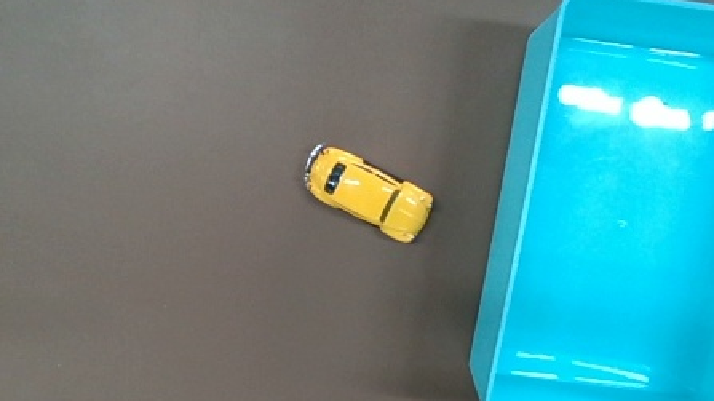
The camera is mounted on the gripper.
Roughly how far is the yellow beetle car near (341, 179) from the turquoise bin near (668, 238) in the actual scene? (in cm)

29.6

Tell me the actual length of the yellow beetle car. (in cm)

11.1

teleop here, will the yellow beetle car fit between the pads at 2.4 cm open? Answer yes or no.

no

